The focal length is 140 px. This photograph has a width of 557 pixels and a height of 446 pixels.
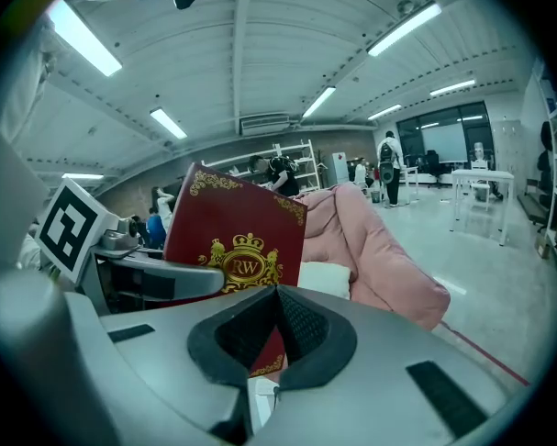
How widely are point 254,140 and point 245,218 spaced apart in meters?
4.16

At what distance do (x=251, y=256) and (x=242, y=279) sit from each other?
2.7cm

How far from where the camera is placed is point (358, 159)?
4.01 m

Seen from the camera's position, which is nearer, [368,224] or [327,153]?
[368,224]

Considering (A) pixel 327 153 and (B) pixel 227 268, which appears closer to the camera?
(B) pixel 227 268

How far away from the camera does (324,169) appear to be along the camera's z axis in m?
3.91

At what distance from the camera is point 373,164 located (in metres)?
4.15

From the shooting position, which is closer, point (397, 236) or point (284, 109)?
point (397, 236)

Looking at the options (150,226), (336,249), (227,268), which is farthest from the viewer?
(150,226)

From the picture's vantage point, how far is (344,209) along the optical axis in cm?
63.9

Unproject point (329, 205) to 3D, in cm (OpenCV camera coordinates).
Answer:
(26.2, -9.1, 67.7)

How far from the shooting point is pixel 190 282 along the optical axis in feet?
0.33

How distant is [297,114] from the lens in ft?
10.44

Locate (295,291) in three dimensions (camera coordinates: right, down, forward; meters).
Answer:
(0.013, 0.052, 0.098)

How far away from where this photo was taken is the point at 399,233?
154.0cm

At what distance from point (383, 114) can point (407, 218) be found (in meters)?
3.59

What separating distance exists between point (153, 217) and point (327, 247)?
138.04 inches

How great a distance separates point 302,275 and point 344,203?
1.317ft

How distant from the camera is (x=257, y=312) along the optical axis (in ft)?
0.28

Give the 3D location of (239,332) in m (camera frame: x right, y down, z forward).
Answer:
(-0.023, 0.065, 0.068)

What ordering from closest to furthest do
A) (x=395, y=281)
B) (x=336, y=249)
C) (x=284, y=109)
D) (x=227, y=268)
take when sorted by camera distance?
1. (x=227, y=268)
2. (x=395, y=281)
3. (x=336, y=249)
4. (x=284, y=109)

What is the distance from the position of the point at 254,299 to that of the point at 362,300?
0.56 meters

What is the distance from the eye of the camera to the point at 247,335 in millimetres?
73
